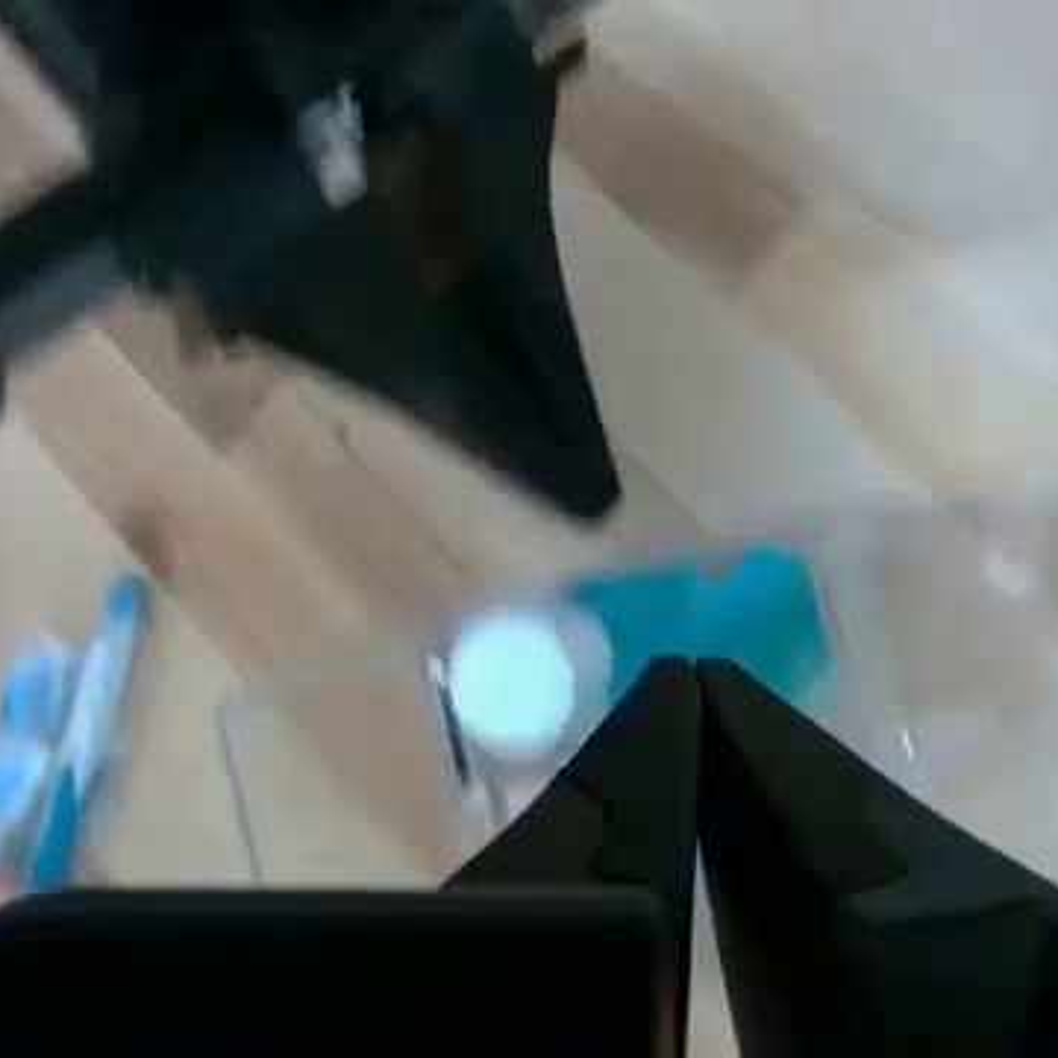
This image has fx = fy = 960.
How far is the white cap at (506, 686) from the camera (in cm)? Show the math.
True size ≈ 2.2 cm
Opposite edges: (448, 686), (577, 686)
Apparent size = 577 − 448 = 129 px
Distance = focal length × true size ÷ apparent size = 960 × 2.2 ÷ 129 = 16.4 cm
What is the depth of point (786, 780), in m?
0.074
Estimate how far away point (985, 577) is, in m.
0.221
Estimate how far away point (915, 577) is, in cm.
22.6
